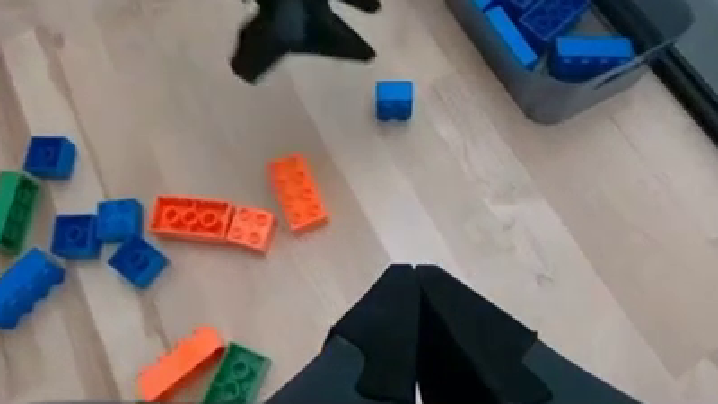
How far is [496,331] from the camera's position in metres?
0.08

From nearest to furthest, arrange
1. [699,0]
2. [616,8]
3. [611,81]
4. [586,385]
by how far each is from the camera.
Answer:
1. [586,385]
2. [611,81]
3. [616,8]
4. [699,0]

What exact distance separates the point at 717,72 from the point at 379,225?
135.6cm

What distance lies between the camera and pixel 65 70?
1.832 feet

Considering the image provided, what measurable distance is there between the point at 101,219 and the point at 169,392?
154 millimetres

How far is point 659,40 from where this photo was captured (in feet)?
1.60

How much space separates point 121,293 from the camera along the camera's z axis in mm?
478

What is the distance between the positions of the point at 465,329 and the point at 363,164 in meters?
0.44

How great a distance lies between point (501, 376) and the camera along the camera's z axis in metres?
0.07

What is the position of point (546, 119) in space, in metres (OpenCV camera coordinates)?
(0.165, -0.073, 0.509)

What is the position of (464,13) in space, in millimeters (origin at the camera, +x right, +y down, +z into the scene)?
(98, -176, 537)

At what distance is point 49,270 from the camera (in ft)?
1.52

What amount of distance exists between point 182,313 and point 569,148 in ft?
1.17

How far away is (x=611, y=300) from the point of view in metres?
0.46

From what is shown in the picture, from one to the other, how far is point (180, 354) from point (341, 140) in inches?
8.70

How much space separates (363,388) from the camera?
2.43 inches

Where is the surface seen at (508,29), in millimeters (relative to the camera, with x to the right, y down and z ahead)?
(133, -153, 512)

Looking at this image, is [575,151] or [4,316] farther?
[575,151]

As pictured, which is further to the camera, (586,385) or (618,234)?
(618,234)

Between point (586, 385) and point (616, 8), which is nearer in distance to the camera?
point (586, 385)

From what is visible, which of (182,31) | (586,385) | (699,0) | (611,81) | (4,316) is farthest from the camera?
(699,0)

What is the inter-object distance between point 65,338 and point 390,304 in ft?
1.51

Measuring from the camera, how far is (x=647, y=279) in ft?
1.52
